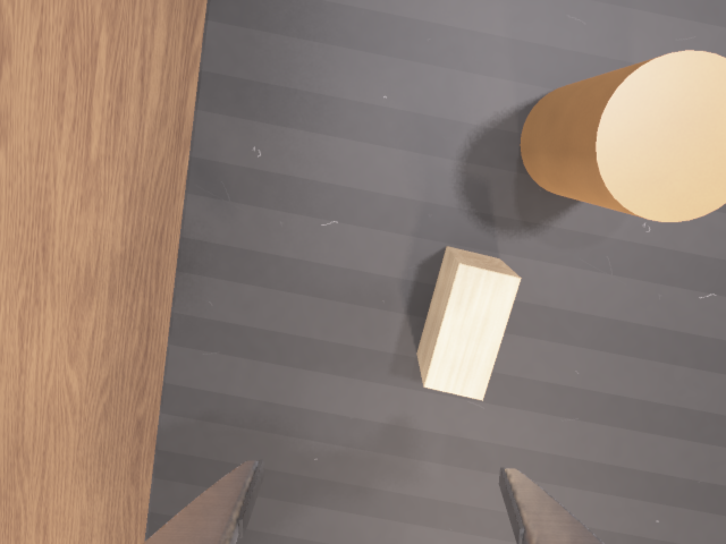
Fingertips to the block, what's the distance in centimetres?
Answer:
Around 7.1 cm, I'd say.
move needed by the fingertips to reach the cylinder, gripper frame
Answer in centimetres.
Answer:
The cylinder is 7.4 cm right, 11.0 cm up and 0.9 cm forward.
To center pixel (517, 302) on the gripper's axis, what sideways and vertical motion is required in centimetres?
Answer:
6.4 cm right and 3.1 cm up should do it.
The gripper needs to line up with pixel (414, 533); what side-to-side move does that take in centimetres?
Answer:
Maybe 1.8 cm right.
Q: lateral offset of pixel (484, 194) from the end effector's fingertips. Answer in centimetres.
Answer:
Looks like 4.6 cm right.
